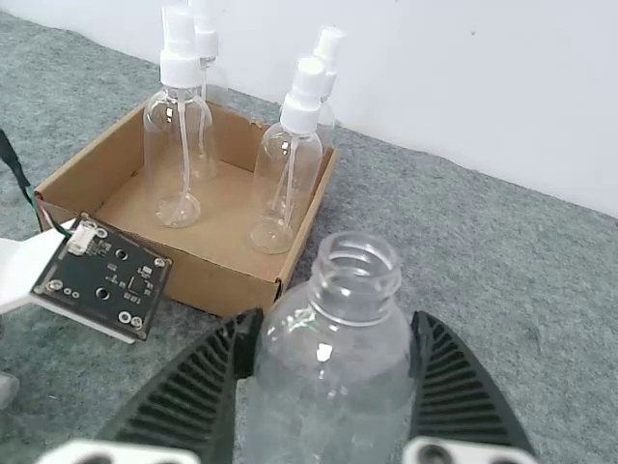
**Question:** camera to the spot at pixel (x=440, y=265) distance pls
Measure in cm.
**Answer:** About 34.9cm

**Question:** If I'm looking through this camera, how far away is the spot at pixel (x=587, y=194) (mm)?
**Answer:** About 457mm

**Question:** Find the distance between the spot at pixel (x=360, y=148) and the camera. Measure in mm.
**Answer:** About 448mm

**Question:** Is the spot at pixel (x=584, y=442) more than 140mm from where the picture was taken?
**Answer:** Yes

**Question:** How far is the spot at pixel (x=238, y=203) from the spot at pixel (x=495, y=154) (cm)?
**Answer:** About 28.2cm

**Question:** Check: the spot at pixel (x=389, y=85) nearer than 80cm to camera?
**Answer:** Yes

